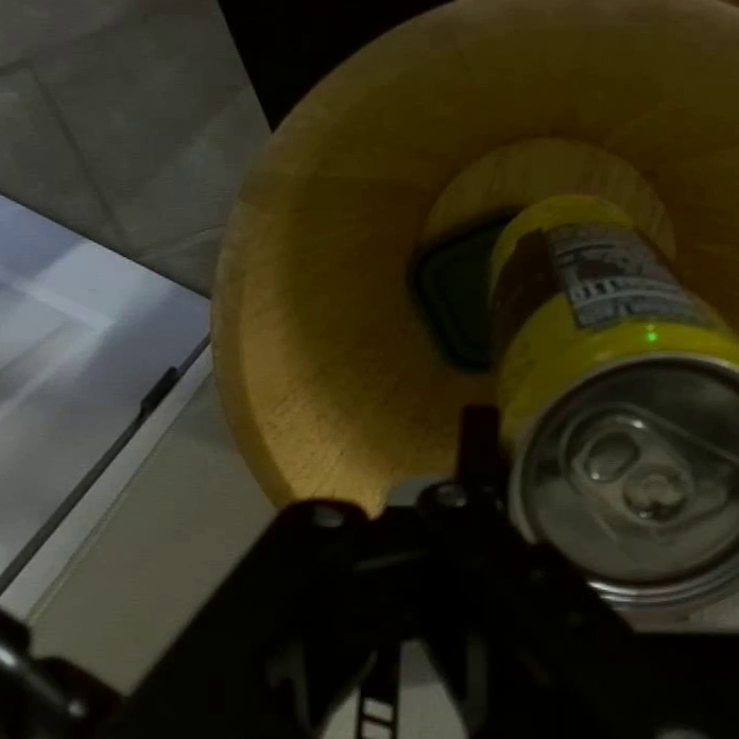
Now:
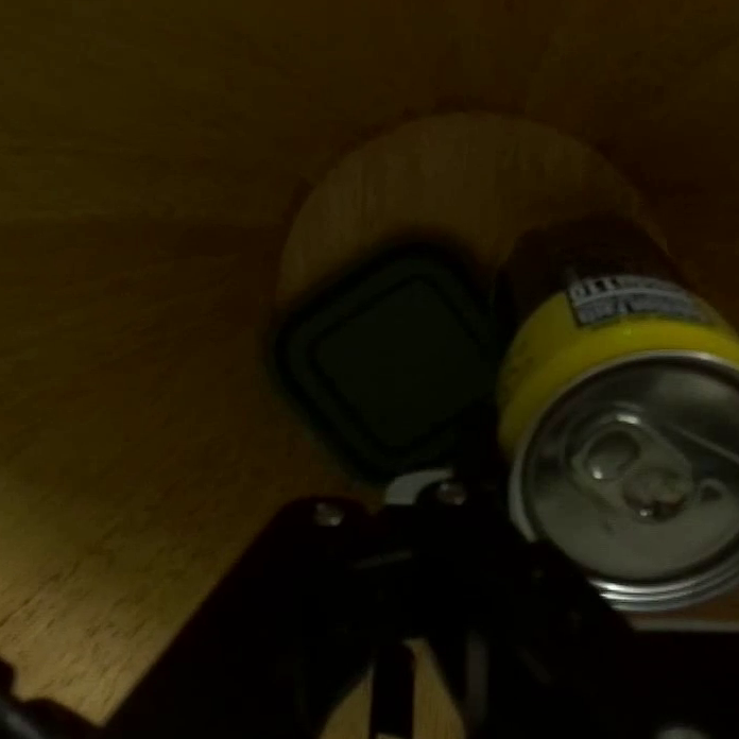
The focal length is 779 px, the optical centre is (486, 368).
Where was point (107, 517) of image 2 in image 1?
[328, 357]
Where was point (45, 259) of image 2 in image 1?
[343, 199]
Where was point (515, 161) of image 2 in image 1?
[590, 174]
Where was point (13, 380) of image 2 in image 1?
[309, 265]
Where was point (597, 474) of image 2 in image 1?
moved
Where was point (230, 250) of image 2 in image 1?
[409, 203]
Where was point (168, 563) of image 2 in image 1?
[351, 392]
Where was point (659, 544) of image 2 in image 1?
moved
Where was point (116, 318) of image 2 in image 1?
[353, 237]
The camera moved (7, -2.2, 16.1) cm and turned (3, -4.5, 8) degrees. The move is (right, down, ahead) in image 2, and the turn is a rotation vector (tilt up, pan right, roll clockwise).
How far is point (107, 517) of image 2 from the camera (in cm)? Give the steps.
Match in image 1: (328, 357)
Lens distortion: small
Without the rotation = (328, 357) rotated by (-3, 4.5, -8) degrees = (393, 415)
Disparity in x = 393 - 107 = 286 px
Pixels from centre = 393 - 486 = -93 px
Depth = (focal length * move right - pixels from centre * move ahead) / disparity = (779 * 7 - (-93) * 16.1) / 286 = (5453 - (-1497.3)) / 286 = 6950.3 / 286 = 24.3 cm
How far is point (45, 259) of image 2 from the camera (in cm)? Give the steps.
Match in image 1: (343, 199)
Lens distortion: small
Without the rotation = (343, 199) rotated by (-3, 4.5, -8) degrees = (388, 260)
Disparity in x = 388 - 45 = 343 px
Pixels from centre = 388 - 486 = -98 px
Depth = (focal length * move right - pixels from centre * move ahead) / disparity = (779 * 7 - (-98) * 16.1) / 343 = (5453 - (-1577.8)) / 343 = 7030.8 / 343 = 20.5 cm
